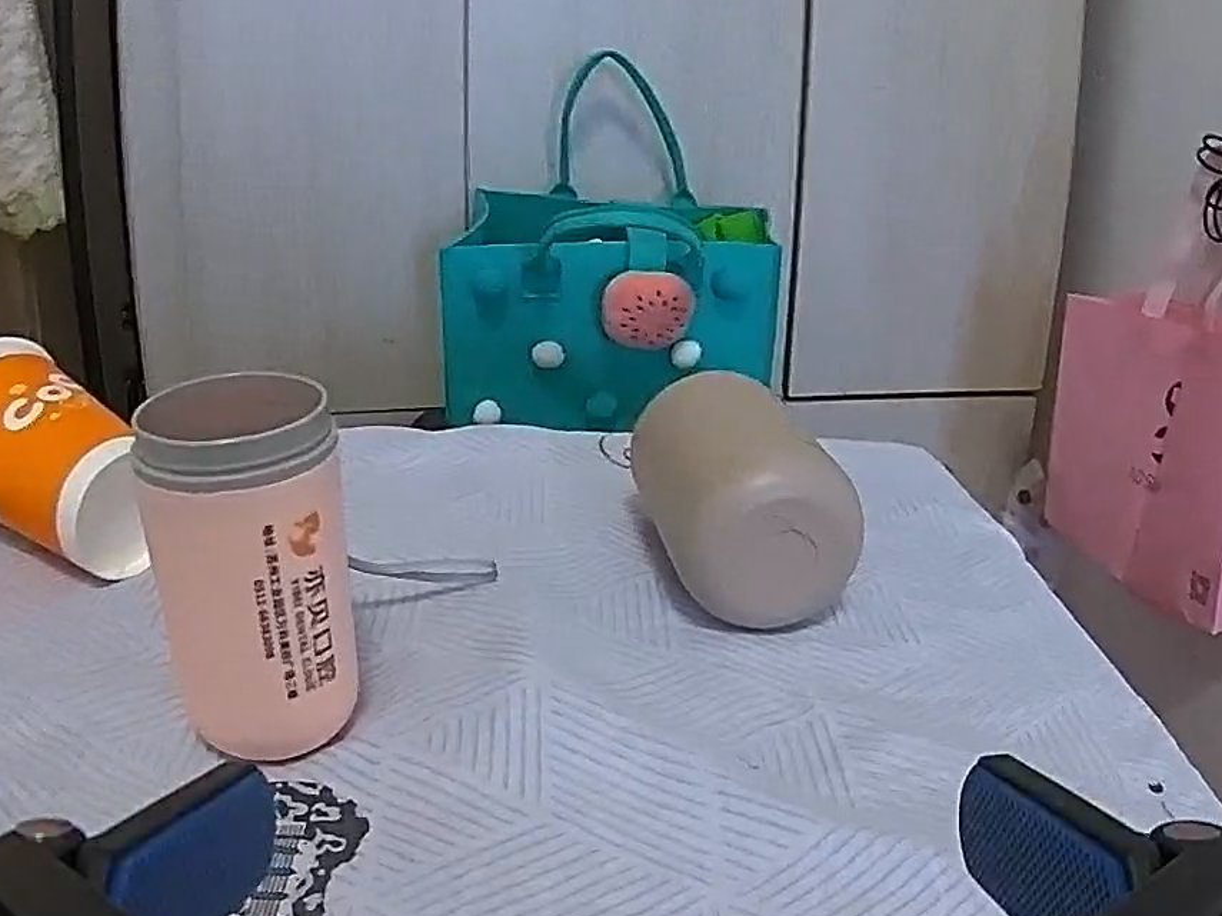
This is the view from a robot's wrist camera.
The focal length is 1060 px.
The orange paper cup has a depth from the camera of 418 mm.
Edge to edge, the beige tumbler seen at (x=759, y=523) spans 73 mm.
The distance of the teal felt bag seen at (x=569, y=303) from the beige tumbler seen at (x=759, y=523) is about 568 mm.
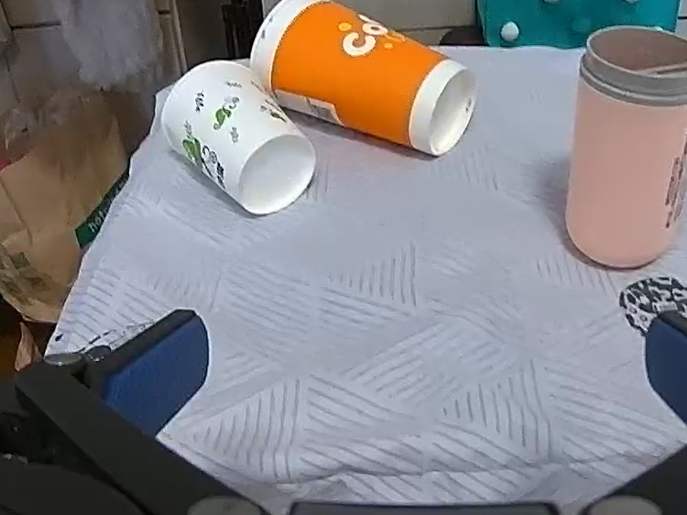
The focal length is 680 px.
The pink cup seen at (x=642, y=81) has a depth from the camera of 286 mm.
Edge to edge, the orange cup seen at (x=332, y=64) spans 69 mm.
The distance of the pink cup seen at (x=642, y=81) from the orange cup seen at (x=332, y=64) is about 216 mm.
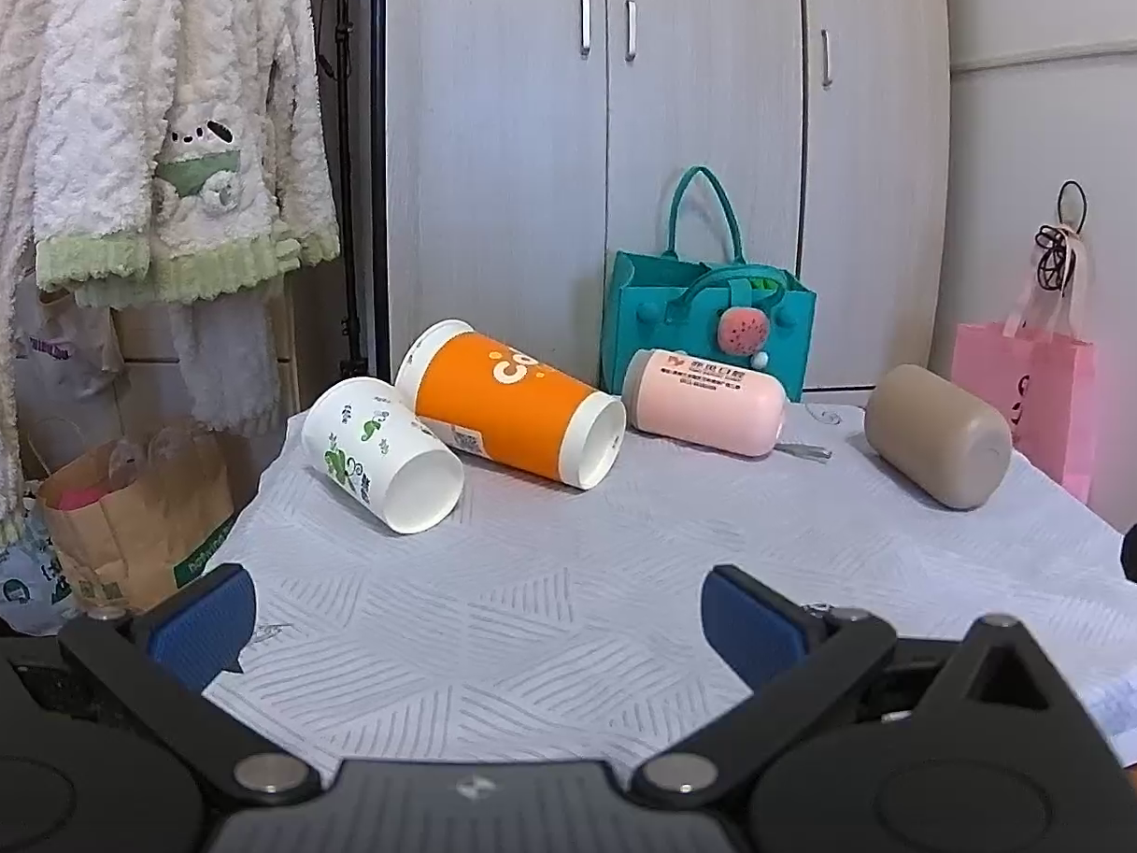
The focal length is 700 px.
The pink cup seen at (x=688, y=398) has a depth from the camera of 480 mm.
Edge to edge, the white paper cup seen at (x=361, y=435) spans 57 mm.
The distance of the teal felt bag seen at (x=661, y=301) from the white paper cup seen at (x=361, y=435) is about 633 mm.
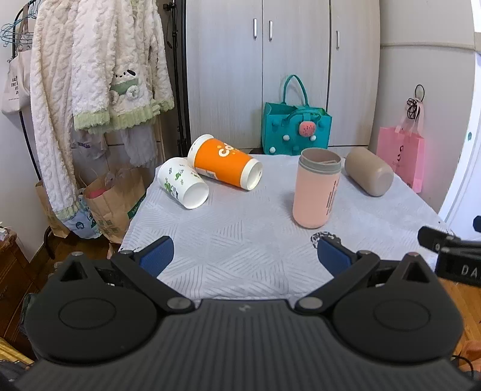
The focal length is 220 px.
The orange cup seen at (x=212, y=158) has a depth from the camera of 430 mm.
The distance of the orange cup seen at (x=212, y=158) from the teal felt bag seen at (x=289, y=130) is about 577 mm.
